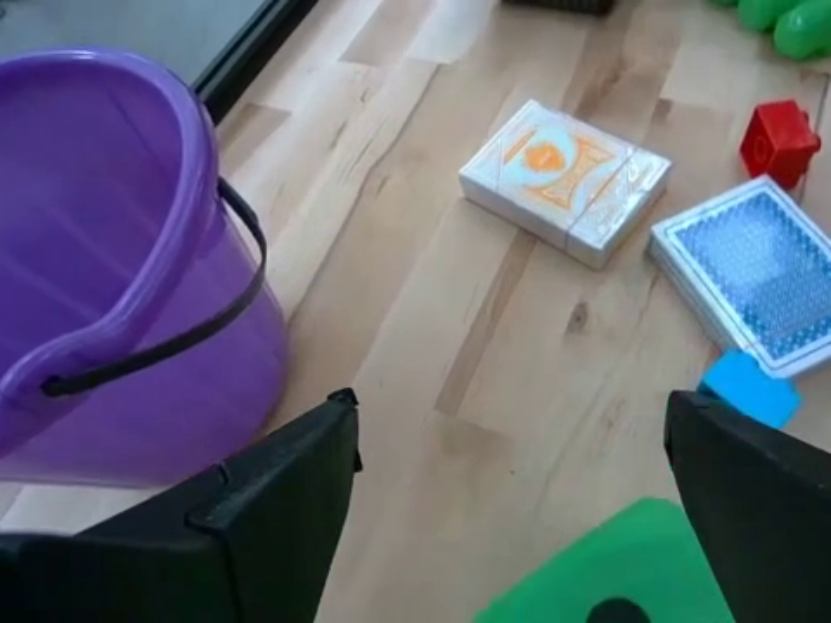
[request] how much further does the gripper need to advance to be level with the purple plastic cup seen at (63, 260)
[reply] 16.3 centimetres.
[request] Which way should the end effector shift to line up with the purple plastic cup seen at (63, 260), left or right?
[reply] Left.
